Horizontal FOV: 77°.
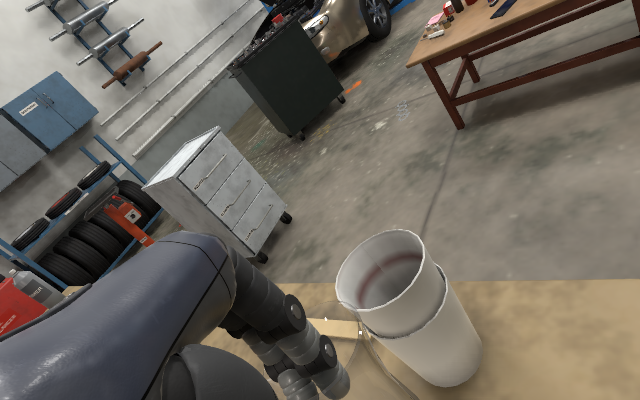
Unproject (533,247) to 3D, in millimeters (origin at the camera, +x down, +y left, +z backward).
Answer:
(173, -779, -1480)

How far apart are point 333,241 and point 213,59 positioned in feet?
15.988

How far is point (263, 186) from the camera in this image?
2.647 metres

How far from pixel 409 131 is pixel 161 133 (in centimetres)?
385.4

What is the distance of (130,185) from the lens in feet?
14.741

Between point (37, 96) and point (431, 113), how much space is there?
4.009m

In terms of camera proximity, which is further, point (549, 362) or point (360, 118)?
point (360, 118)

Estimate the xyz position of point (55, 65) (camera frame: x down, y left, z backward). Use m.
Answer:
(-1.530, 3.009, -4.612)

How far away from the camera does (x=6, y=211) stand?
13.424 ft

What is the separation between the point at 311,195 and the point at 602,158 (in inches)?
68.78

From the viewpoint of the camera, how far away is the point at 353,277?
15.49 inches

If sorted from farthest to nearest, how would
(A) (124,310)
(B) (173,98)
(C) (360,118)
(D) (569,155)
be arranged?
(B) (173,98)
(C) (360,118)
(D) (569,155)
(A) (124,310)

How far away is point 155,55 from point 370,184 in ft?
14.320

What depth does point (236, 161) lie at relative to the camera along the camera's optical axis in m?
2.468

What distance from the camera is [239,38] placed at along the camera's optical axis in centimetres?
661.9

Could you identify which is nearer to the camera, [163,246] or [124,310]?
[124,310]

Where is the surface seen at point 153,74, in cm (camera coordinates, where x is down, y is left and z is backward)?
(-168.7, 223.8, -545.0)

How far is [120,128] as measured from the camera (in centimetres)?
502.9

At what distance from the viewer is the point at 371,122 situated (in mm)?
3180

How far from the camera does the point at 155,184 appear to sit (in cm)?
231.3

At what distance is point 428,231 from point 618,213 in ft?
2.372

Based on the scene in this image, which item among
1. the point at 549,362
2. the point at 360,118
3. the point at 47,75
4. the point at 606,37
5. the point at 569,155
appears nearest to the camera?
the point at 549,362

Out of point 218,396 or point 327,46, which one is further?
point 327,46
